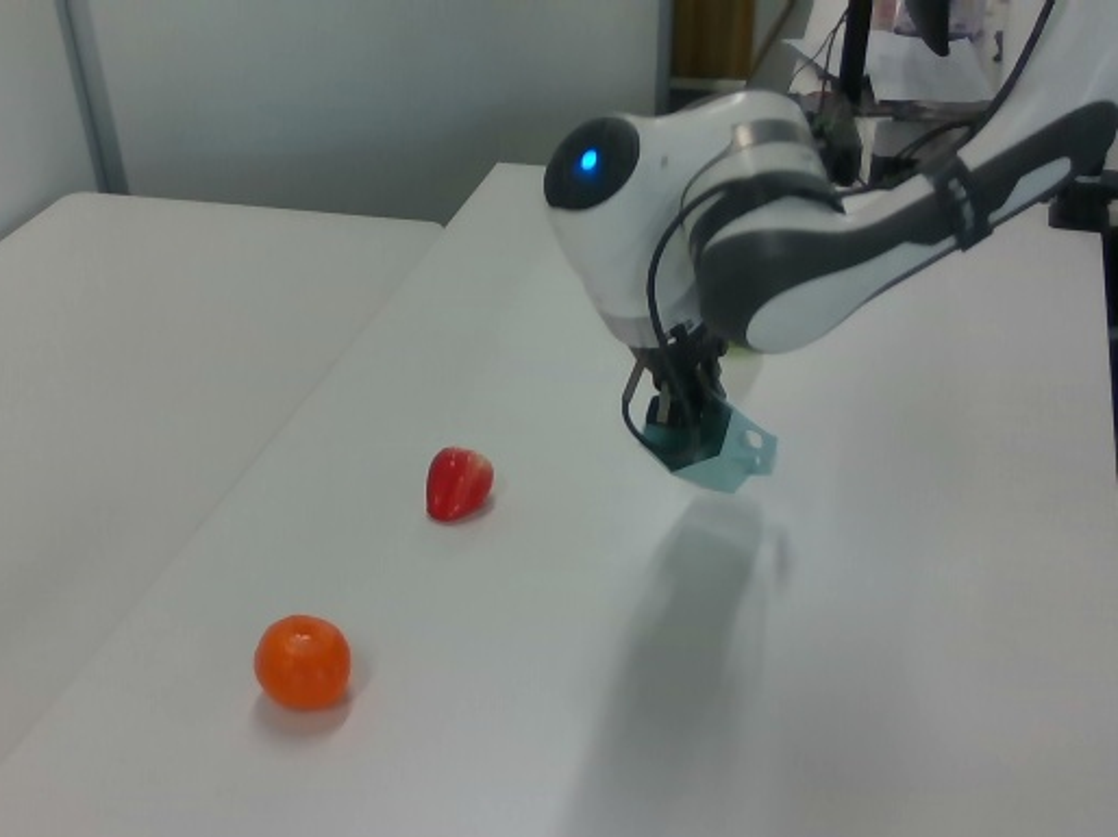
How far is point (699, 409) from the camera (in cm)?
109.8
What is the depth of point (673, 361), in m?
1.016
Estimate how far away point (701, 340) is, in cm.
100.5
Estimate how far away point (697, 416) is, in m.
1.098
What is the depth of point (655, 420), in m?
1.067
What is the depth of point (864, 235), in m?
0.799
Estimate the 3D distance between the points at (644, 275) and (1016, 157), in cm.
23.7
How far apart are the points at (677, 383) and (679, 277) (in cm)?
13.8
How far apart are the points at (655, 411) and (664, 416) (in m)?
0.009
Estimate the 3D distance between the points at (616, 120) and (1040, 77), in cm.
24.8
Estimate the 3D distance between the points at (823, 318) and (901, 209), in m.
0.078
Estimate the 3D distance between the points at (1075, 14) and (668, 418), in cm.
40.6
